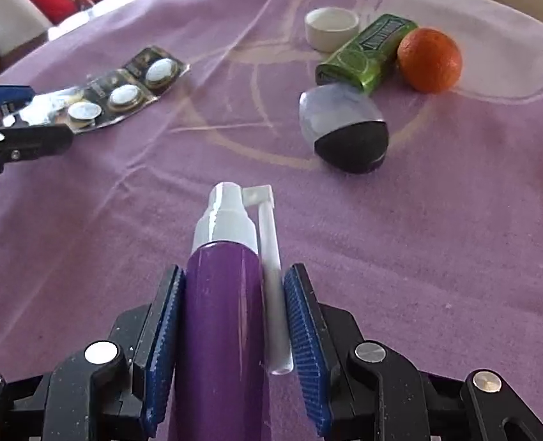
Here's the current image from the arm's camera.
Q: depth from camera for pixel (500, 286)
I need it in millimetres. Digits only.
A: 154
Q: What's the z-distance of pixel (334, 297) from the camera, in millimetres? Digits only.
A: 161
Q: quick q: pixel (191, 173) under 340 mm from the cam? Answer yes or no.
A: Yes.
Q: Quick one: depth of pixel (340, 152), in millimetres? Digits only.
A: 179
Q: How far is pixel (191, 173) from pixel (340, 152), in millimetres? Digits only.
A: 80
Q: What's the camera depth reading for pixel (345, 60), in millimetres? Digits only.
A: 205
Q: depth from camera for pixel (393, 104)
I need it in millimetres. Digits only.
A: 222
